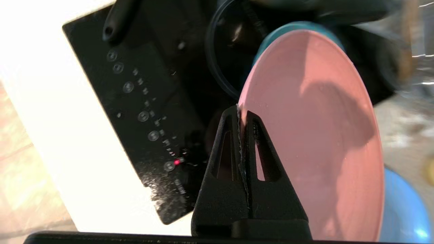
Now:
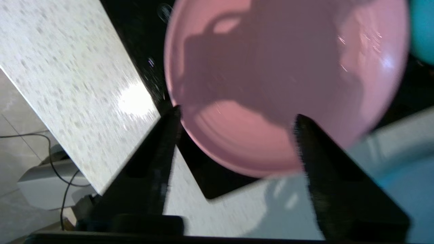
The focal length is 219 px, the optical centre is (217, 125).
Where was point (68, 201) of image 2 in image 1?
out of view
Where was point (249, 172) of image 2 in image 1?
hidden
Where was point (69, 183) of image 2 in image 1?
out of view
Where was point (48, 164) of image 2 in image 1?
out of view
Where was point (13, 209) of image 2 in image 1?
out of view
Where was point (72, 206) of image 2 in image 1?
out of view
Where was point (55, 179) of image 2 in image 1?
out of view
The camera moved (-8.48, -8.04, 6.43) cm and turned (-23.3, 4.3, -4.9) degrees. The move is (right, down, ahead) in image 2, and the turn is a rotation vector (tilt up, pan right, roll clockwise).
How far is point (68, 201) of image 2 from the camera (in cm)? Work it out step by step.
Same point in image 1: out of view, so can't triangulate
Depth ≈ 91.2 cm
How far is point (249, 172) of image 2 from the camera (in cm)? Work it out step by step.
Same point in image 1: hidden, so can't triangulate
Depth ≈ 20.9 cm
